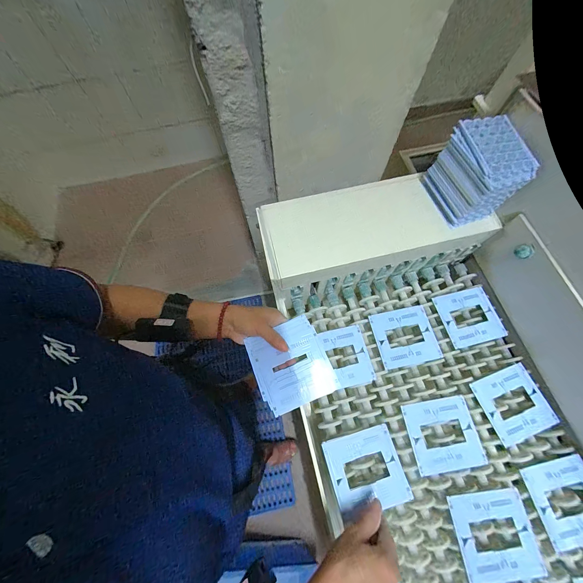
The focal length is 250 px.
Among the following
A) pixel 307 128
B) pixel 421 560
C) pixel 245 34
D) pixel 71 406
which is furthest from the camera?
pixel 307 128

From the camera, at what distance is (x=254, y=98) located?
52.4 centimetres

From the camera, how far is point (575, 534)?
357mm

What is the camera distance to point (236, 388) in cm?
132.2

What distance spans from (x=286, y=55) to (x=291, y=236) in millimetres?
332

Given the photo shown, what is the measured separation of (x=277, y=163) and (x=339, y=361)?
547 mm

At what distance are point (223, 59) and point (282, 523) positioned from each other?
1594mm

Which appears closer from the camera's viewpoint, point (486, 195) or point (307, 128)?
point (486, 195)

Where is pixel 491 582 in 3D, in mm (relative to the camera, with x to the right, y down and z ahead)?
(274, 399, 342)

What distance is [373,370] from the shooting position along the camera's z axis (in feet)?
1.440

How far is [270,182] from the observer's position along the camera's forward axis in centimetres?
74.3

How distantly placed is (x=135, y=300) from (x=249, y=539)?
1.279 metres

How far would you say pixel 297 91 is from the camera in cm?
52.4

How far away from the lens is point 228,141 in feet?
2.017

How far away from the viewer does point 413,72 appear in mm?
534

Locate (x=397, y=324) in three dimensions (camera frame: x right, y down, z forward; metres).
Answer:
(0.199, 0.061, 0.469)

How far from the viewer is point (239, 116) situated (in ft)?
1.830

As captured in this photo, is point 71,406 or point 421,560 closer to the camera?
point 71,406

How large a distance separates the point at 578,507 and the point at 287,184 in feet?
2.854

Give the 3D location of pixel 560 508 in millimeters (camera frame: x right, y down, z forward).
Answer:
(401, 325, 372)

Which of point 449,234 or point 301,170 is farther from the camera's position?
point 301,170

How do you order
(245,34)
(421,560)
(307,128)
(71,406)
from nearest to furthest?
1. (71,406)
2. (421,560)
3. (245,34)
4. (307,128)

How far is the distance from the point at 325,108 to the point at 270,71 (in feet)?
0.495
